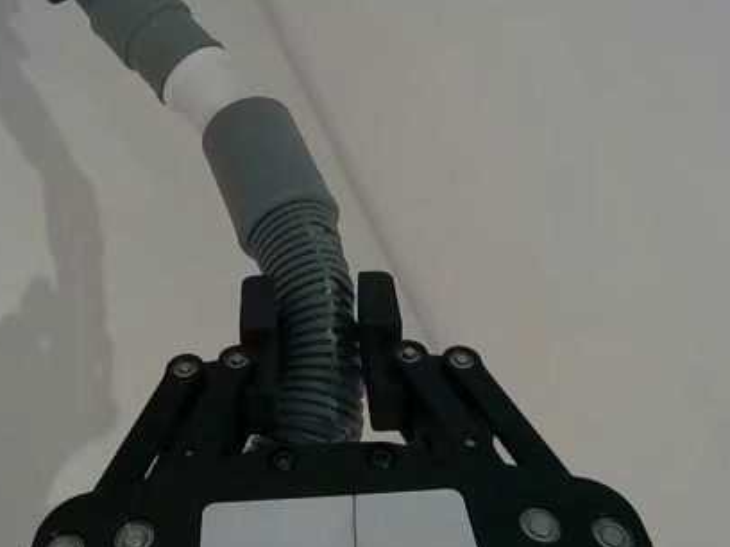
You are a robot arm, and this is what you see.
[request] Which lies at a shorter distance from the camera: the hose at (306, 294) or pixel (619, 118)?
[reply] hose at (306, 294)
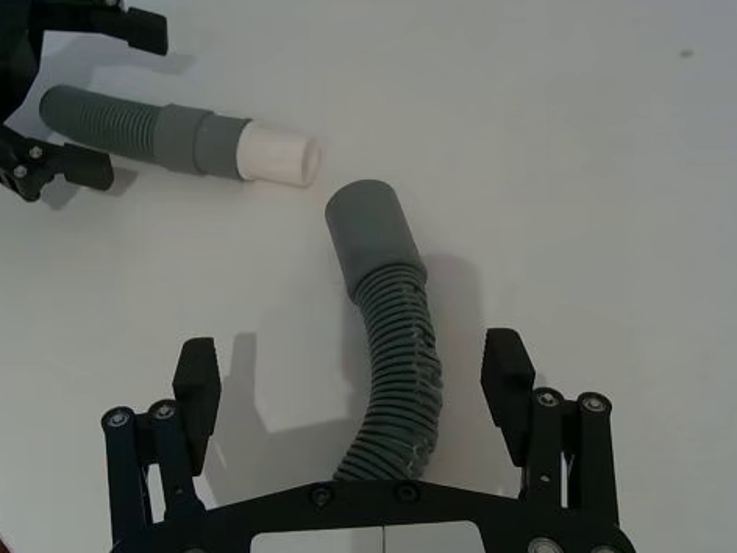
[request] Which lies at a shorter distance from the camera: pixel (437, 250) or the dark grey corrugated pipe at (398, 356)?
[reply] dark grey corrugated pipe at (398, 356)
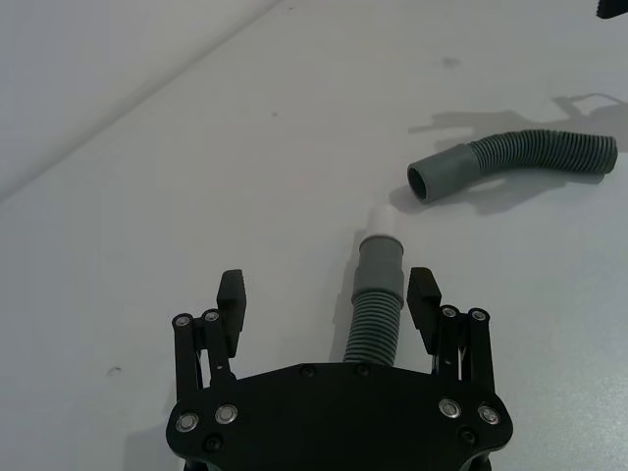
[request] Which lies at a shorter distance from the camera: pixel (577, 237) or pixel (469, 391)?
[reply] pixel (469, 391)
